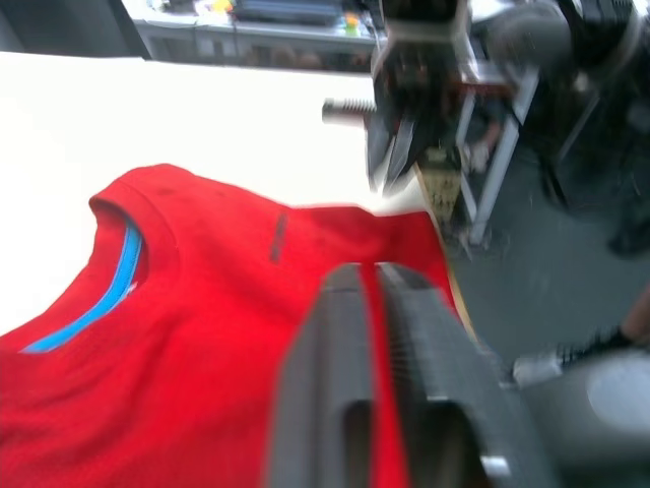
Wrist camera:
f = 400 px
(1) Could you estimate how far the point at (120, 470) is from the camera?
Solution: 6.3 inches
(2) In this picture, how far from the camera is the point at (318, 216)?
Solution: 12.0 inches
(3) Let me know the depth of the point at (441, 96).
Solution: 9.7 inches
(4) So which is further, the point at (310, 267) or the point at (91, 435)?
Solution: the point at (310, 267)
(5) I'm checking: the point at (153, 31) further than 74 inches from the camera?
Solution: no
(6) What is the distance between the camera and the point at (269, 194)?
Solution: 13.3 inches
